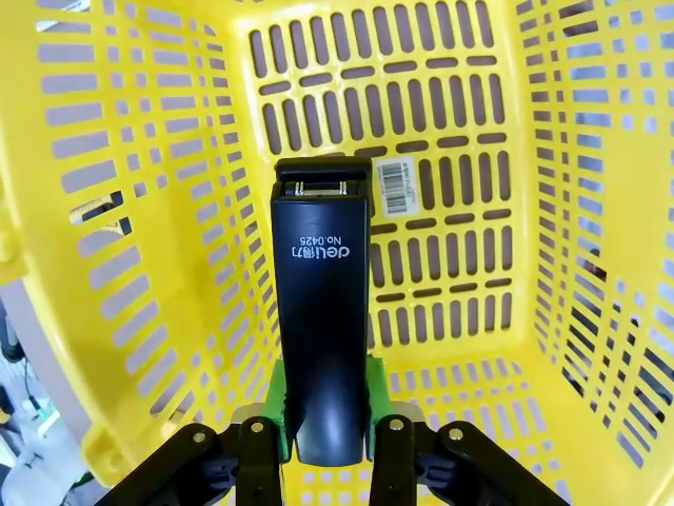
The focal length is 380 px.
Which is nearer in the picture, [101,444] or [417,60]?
[101,444]

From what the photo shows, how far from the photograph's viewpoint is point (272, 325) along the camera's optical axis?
10.44 inches

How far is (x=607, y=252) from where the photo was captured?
0.549 ft

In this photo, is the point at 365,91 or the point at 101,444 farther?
the point at 365,91

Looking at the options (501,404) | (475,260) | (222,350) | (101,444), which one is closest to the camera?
(101,444)

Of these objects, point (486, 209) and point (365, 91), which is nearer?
point (365, 91)

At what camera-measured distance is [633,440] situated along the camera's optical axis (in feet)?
0.475

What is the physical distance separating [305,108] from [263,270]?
11.3cm

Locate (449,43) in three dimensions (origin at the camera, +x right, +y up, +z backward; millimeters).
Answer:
(72, 142, -214)

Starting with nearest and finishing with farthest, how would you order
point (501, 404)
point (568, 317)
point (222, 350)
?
point (222, 350) → point (568, 317) → point (501, 404)

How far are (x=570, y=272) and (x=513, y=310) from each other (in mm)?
78

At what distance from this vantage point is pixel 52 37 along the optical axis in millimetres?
88

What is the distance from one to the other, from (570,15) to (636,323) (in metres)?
0.161

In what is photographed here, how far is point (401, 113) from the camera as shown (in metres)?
0.234

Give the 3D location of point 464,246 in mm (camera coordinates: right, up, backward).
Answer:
(91, 11, -264)

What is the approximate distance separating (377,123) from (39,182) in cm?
20.0

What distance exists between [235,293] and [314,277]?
0.128 m

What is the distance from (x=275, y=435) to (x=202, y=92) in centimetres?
18.0

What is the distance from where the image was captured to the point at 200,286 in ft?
0.599

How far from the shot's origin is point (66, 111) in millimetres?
101

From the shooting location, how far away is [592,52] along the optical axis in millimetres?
137

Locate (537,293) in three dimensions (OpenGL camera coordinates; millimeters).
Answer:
(148, -23, -257)

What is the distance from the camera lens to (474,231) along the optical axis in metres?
0.259
